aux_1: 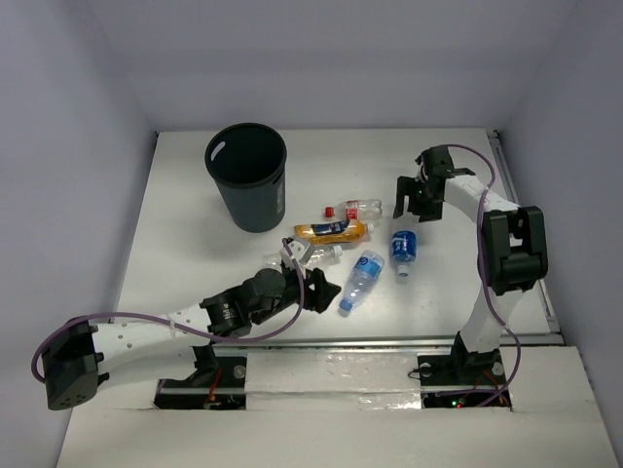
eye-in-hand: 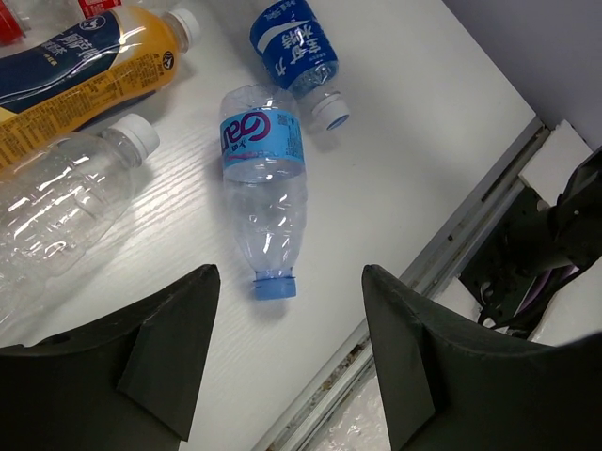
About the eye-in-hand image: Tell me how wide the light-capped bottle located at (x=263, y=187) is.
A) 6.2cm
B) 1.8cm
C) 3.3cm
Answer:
A
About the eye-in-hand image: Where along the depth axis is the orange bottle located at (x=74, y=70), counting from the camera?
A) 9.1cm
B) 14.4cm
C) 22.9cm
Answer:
C
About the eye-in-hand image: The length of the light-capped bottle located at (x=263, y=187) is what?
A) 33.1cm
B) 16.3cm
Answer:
B
